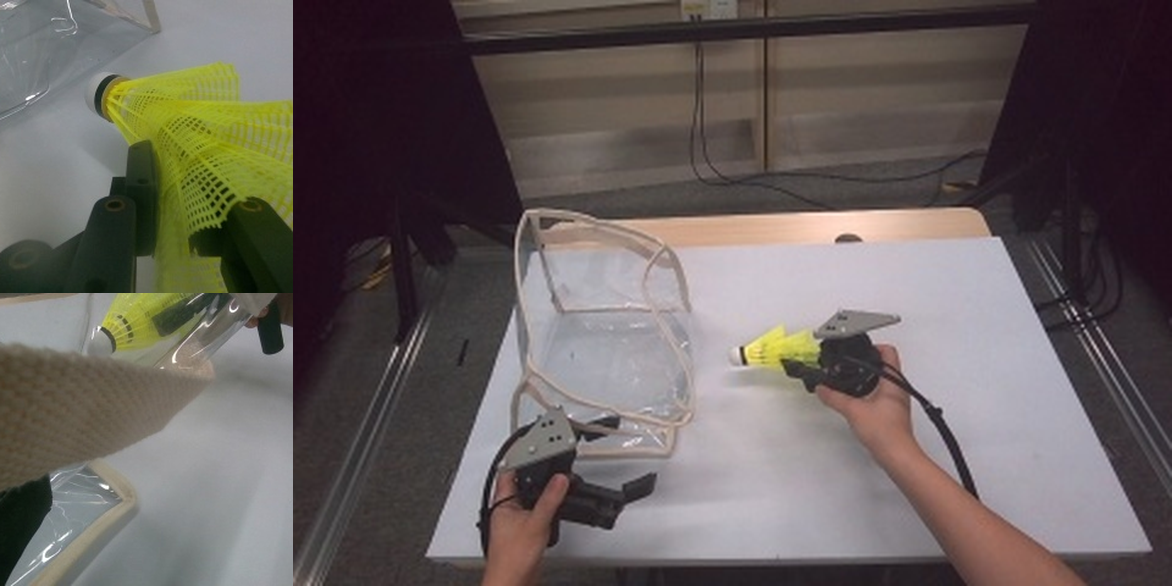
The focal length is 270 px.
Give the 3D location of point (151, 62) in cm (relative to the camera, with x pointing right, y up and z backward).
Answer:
(0.5, 7.5, -23.8)

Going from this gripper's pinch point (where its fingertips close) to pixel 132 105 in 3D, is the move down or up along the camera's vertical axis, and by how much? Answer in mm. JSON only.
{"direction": "up", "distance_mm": 28}

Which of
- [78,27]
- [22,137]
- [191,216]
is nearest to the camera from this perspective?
[191,216]

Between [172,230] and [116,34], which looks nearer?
[172,230]

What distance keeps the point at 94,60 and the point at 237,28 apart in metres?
0.143

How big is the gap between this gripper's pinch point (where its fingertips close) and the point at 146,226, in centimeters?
3.7

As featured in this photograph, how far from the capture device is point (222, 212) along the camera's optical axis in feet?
0.244

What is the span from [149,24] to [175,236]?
0.232m

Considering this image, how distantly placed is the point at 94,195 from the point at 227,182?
0.100 meters

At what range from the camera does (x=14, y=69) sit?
246 millimetres

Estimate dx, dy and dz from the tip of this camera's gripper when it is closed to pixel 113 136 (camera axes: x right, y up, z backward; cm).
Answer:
(-3.1, 1.6, -7.6)

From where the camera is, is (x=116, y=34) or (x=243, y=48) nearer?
(x=243, y=48)

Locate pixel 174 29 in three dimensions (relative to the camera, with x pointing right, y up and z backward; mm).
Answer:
(28, 119, -270)

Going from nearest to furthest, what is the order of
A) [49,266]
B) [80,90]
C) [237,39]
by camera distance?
[49,266] → [80,90] → [237,39]

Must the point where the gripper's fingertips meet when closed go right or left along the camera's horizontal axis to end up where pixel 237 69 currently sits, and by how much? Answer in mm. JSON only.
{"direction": "right", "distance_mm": 69}

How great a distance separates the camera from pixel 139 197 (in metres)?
0.078

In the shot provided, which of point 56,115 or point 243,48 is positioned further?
point 243,48

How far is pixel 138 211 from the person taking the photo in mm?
79

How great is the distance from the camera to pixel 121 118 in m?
0.136

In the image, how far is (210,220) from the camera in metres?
0.077

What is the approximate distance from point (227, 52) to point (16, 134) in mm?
192

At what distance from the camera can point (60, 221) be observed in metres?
0.152

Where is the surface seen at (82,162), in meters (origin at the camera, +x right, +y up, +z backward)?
(-0.043, -0.011, -0.176)

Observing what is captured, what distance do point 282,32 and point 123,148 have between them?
7.61 inches

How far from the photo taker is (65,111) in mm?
208

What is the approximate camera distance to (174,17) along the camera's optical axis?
0.933ft

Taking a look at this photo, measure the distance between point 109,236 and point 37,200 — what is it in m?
0.117
